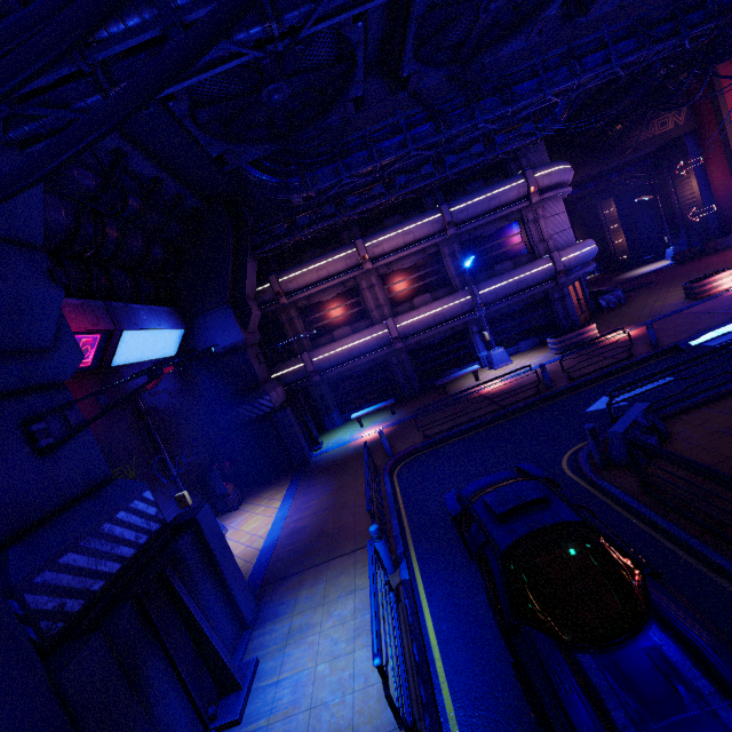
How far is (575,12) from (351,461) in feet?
56.5

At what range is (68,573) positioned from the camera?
5.18m

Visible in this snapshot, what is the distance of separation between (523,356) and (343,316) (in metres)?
10.5

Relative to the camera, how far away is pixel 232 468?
17.0 metres

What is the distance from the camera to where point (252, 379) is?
17.5 m

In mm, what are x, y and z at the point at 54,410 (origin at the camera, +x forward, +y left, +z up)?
(5625, 4790, -677)

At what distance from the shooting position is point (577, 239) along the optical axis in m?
45.8

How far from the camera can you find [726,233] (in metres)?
28.9

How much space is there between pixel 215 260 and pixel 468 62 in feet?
40.0

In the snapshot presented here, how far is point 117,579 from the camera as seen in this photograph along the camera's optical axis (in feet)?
19.3

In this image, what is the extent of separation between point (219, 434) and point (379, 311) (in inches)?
419

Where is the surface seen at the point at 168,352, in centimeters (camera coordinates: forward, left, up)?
(1602, 863, 58)

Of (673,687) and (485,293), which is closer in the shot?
(673,687)

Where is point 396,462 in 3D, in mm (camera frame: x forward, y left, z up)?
(13602, -1126, -3592)

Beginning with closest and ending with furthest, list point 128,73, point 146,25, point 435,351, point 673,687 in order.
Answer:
1. point 673,687
2. point 146,25
3. point 128,73
4. point 435,351

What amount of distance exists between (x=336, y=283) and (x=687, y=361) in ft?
51.5

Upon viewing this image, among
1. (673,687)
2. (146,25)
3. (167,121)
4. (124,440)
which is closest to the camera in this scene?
(673,687)

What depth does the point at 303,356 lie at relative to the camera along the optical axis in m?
20.3

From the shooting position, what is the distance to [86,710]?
4145mm

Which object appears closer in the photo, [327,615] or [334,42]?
[327,615]

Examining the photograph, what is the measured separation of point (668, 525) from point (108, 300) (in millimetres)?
16230

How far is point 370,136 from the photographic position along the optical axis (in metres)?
12.7

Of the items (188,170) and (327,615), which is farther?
(188,170)
